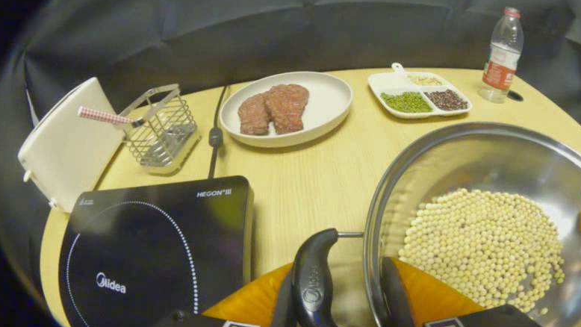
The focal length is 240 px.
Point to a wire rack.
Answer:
[163,127]

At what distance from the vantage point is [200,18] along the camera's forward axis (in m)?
0.386

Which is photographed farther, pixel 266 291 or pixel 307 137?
pixel 307 137

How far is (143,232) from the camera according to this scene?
0.184 metres

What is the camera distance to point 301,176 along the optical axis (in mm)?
270

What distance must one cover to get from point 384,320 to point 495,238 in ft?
0.509

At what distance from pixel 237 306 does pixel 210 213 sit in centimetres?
10.8

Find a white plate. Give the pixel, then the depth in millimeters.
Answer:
(327, 104), 356 millimeters

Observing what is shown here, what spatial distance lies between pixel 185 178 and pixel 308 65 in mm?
356

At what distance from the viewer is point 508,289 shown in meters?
0.107

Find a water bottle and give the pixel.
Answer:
(502, 56)

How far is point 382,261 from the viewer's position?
129 mm

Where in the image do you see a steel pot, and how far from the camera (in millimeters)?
[502,164], 173 millimeters

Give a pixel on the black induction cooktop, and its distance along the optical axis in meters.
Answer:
(151, 246), 0.171 meters

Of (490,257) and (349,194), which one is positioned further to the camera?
(349,194)

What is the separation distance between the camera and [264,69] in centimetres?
48.1

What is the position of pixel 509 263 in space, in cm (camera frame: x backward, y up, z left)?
(-12.3, -10.5, -18.5)

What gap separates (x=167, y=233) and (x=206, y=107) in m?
0.331

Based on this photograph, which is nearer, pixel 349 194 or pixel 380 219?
pixel 380 219

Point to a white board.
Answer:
(66, 145)

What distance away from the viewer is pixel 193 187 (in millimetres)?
216

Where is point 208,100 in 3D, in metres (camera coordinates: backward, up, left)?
(-0.468, 0.147, 0.177)

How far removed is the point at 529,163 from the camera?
0.154 metres
